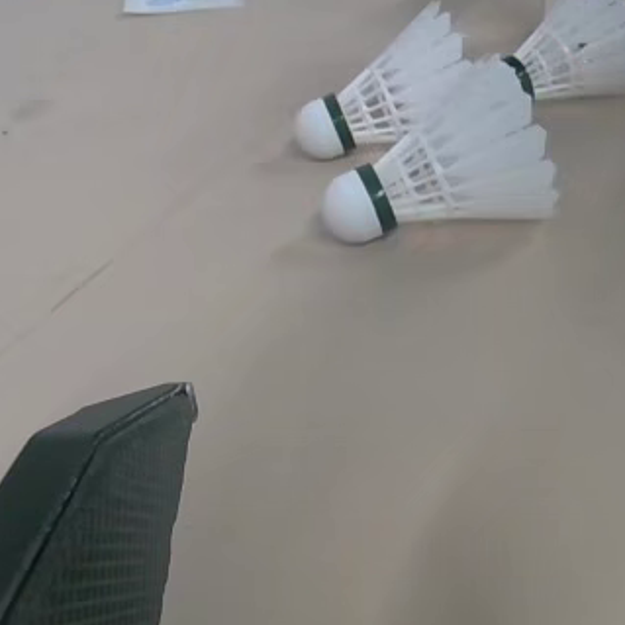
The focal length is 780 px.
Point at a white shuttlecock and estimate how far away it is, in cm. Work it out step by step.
Location: (420, 67)
Opposite edges: (311, 155), (460, 34)
Apparent size = √((460 - 311)² + (155 - 34)²) = 192 px
Physical size ≈ 8.2 cm
Distance from the camera = focal length · physical size / apparent size = 780 · 8.2 / 192 = 33.3 cm
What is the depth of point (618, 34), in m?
0.36
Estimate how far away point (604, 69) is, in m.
0.37
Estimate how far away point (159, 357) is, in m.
0.24
